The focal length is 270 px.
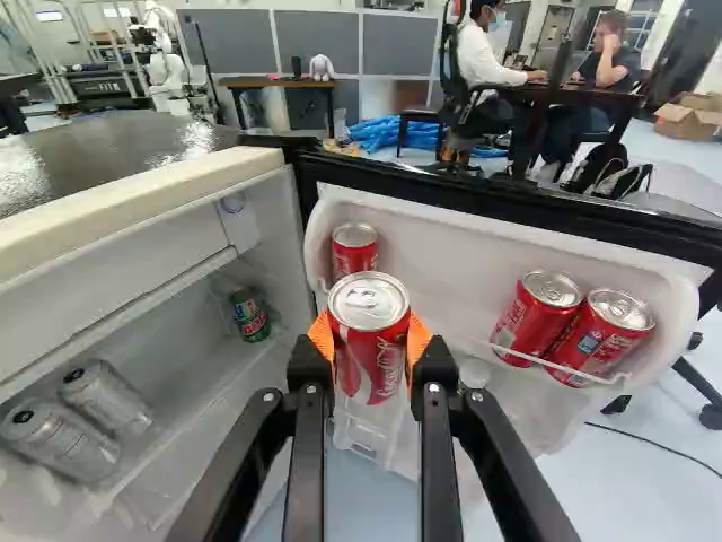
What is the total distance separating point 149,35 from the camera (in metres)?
1.86

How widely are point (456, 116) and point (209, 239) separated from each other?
229.5cm

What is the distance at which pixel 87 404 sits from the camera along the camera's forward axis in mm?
355

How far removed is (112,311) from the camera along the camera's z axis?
0.29m

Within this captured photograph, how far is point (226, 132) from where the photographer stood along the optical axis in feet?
1.24

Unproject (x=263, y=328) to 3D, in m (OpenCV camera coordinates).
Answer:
(-0.229, 0.097, 0.570)

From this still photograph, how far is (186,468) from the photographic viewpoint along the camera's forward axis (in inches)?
18.25

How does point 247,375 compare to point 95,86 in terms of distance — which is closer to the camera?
point 247,375

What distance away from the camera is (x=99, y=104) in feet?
13.08

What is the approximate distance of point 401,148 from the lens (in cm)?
291.1

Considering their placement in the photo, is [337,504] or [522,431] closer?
[522,431]

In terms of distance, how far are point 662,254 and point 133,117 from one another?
74.1 centimetres

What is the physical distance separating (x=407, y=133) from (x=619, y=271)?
3391 millimetres

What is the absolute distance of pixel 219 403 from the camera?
0.49 metres

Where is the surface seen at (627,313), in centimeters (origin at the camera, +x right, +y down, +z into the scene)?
(23.1, 2.8, 23.9)

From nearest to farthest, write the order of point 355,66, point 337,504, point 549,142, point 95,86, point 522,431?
point 522,431 < point 337,504 < point 549,142 < point 355,66 < point 95,86

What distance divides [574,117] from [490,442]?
2952 mm

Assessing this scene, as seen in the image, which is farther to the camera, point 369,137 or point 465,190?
point 369,137

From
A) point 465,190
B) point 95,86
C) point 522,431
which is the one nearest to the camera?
point 465,190

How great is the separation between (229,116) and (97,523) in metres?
3.40

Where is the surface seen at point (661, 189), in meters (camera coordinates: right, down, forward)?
(2.842, -0.910, 2.552)

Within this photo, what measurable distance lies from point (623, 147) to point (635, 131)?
403.7 cm

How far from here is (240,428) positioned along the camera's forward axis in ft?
0.36
